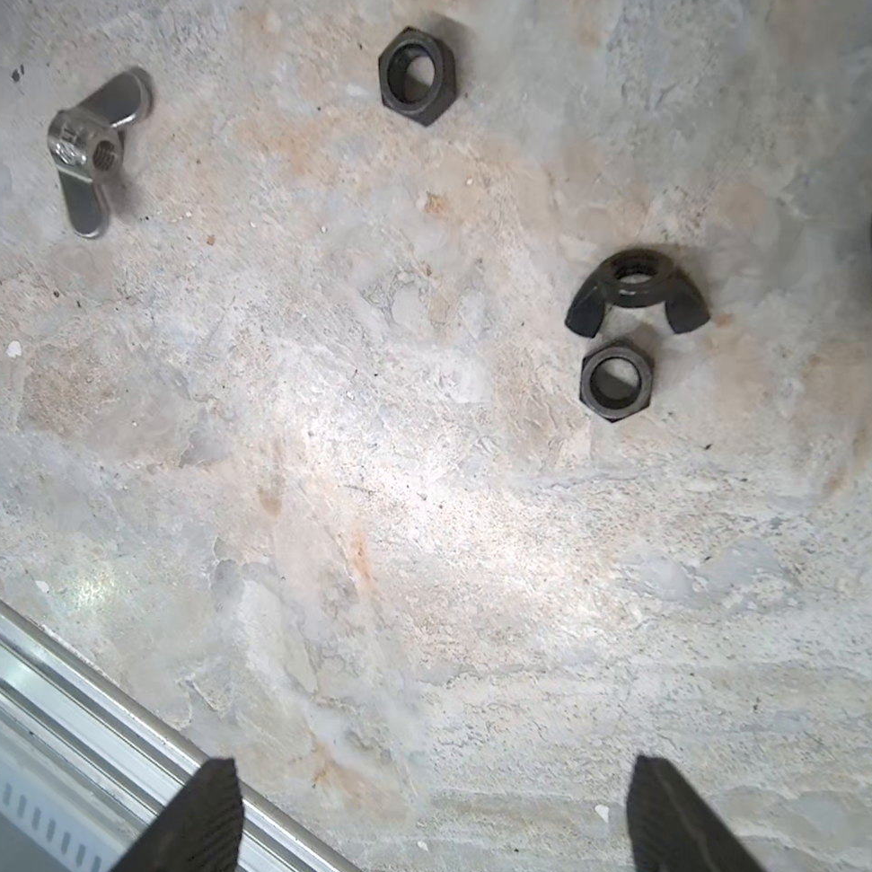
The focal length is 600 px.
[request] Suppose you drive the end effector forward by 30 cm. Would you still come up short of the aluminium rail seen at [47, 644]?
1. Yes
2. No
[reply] 2
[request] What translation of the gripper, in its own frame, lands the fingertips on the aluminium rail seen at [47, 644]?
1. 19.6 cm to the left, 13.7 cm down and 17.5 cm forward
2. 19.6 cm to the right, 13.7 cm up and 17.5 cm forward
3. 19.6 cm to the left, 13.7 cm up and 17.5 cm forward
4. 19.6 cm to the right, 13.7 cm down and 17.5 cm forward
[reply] 1
